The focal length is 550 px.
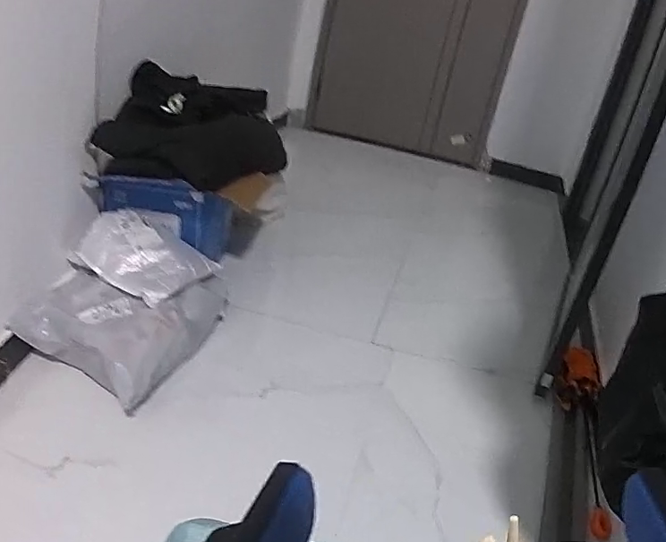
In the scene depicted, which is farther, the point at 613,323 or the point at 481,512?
the point at 613,323

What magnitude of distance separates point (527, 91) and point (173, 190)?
1.699 meters

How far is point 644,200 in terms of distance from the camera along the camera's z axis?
1.132 meters

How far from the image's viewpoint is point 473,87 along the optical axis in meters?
2.324

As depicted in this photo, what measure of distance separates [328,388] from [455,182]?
54.99 inches

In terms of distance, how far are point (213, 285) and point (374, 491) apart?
23.85 inches

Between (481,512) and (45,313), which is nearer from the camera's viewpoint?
(481,512)

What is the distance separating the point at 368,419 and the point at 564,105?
1813 millimetres

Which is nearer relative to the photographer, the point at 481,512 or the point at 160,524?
the point at 160,524

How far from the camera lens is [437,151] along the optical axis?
8.264ft

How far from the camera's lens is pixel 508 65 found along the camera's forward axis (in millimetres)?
2225

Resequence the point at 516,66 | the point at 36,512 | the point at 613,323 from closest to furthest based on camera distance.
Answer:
the point at 36,512 < the point at 613,323 < the point at 516,66

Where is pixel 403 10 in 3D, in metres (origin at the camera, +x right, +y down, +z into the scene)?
(0.252, -1.157, 2.246)

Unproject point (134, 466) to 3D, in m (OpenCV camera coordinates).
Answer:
(-0.371, 0.330, 0.905)

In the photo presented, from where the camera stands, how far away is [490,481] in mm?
951

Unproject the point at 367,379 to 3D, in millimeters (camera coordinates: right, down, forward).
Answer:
(72, 233, 1176)

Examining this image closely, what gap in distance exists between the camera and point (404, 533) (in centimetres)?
84.2

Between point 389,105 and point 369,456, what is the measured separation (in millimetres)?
1867

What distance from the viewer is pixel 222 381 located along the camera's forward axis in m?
1.119

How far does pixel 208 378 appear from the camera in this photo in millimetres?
1121

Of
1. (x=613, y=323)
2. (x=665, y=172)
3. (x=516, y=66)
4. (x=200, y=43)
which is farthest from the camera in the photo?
(x=516, y=66)

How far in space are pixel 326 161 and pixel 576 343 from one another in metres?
1.355

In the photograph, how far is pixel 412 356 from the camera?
126.0 cm
